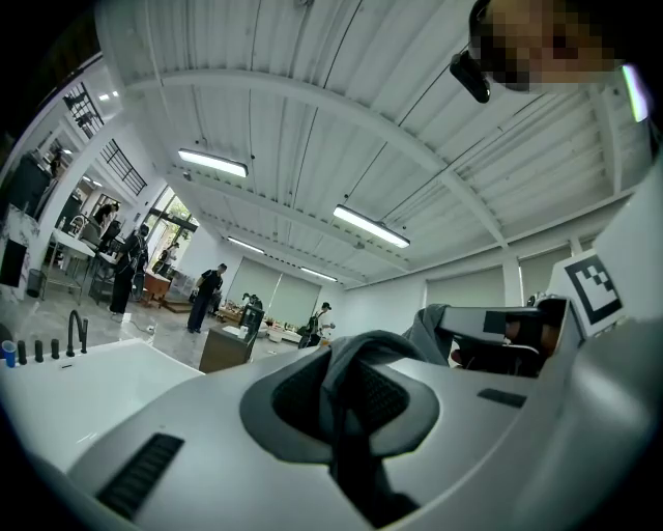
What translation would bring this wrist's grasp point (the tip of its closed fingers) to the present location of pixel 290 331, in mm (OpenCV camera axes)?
(-1544, 2142, 4992)

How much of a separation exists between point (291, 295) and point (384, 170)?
439.0 cm

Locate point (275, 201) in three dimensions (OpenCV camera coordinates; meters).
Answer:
(-1.063, -1.175, 2.563)

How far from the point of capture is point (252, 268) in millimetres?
4686

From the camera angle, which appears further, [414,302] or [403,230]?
[414,302]

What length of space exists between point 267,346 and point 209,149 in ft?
15.086

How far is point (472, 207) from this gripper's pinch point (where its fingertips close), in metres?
2.069

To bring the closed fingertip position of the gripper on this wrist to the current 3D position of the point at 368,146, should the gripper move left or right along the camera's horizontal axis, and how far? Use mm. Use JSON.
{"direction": "right", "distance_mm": 330}

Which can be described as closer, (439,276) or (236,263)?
(439,276)

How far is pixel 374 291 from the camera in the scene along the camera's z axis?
4.513 m

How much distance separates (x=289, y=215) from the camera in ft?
8.548

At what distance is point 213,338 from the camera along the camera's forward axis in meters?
1.378

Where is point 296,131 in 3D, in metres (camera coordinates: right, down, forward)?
(-0.408, -1.463, 1.340)

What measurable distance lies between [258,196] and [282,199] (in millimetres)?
453

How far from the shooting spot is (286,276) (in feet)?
16.357

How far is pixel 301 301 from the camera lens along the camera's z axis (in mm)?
4994

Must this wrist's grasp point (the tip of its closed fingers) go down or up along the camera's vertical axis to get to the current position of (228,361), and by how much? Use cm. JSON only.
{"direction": "down", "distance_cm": 97.1}

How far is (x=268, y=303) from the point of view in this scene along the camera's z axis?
15.499 feet

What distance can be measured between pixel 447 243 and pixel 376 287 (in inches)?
99.06

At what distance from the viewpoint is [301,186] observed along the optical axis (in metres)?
2.124

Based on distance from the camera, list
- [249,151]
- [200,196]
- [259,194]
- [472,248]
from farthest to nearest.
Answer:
[200,196]
[259,194]
[472,248]
[249,151]

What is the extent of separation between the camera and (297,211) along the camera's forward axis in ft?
8.745

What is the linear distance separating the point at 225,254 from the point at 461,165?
5950 mm

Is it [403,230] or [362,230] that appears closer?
[403,230]

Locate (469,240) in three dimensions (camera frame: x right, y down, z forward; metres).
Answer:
(2.120, -0.439, 2.008)

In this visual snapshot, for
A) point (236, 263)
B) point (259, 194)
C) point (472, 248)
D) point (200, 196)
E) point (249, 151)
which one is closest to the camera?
point (249, 151)

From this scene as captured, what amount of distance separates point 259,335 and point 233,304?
4.235ft
